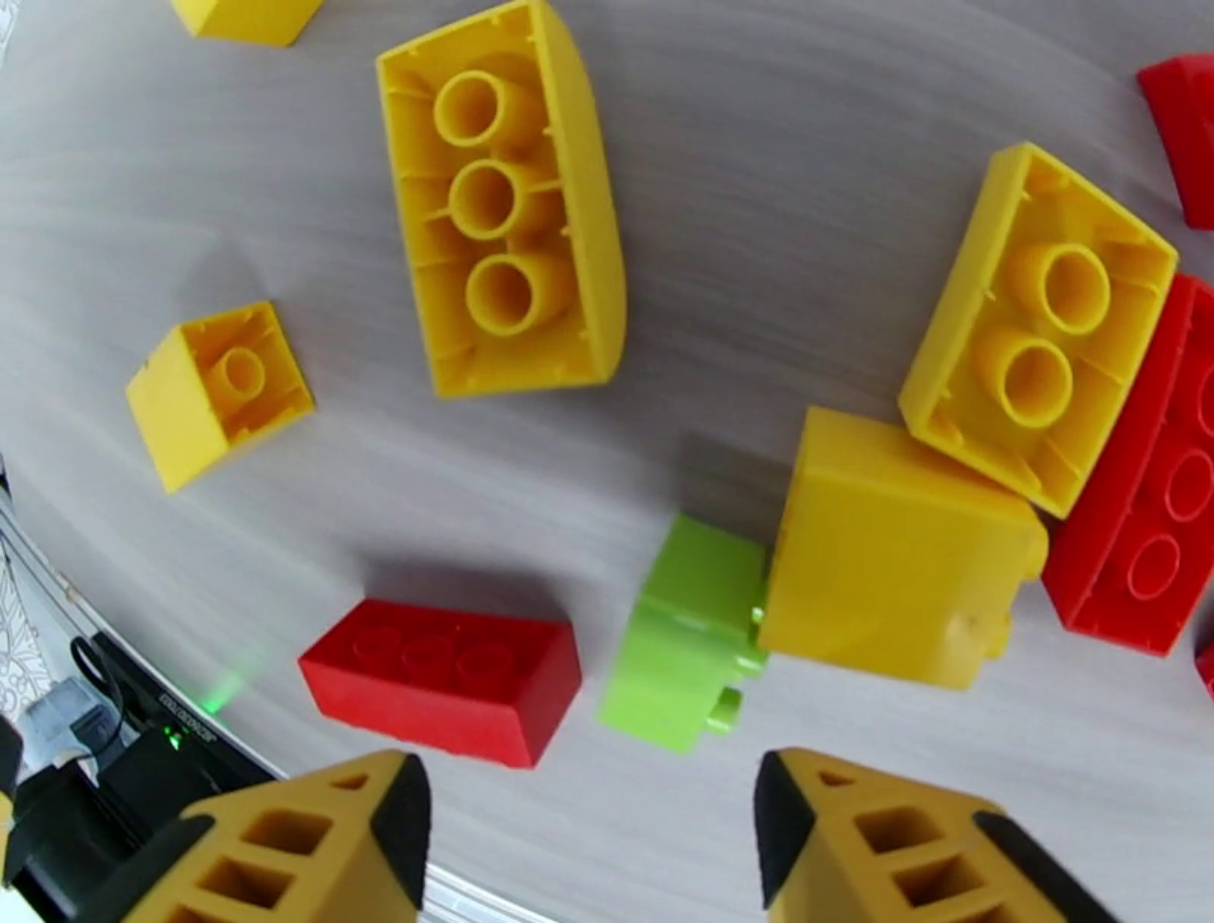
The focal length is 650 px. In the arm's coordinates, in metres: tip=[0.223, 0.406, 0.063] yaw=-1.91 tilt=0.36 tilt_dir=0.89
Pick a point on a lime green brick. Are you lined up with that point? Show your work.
Lime green brick: pixel (686, 630)
Where the gripper would land: (652, 710)
Offset right in the image ≈ 0.005 m
Offset up in the image ≈ 0.019 m
Image right, in the arm's axes = (cos(yaw), sin(yaw)) = (cos(-1.91), sin(-1.91)) = (-0.333, -0.943)
Image up, in the arm's axes = (-sin(yaw), cos(yaw)) = (0.943, -0.333)
Move = offset right * image right + offset up * image up = 0.005 * (-0.333, -0.943) + 0.019 * (0.943, -0.333) = (0.016, -0.011) m
New position = tip + move = (0.223, 0.406) + (0.016, -0.011) = (0.239, 0.395) m
Length of the move = sqrt(0.016^2 + (-0.011)^2) = 0.019 m
Lined up (within 0.02 m)? 0.019 < 0.02, so yes
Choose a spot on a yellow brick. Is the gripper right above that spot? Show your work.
Yellow brick: pixel (896, 570)
Where the gripper would land: (652, 710)
Offset right in the image ≈ 0.036 m
Offset up in the image ≈ 0.034 m
Image right, in the arm's axes = (cos(yaw), sin(yaw)) = (cos(-1.91), sin(-1.91)) = (-0.333, -0.943)
Image up, in the arm's axes = (-sin(yaw), cos(yaw)) = (0.943, -0.333)
Move = offset right * image right + offset up * image up = 0.036 * (-0.333, -0.943) + 0.034 * (0.943, -0.333) = (0.020, -0.045) m
New position = tip + move = (0.223, 0.406) + (0.020, -0.045) = (0.243, 0.361) m
Length of the move = sqrt(0.020^2 + (-0.045)^2) = 0.049 m
Lined up (within 0.02 m)? 0.049 >= 0.02, so no
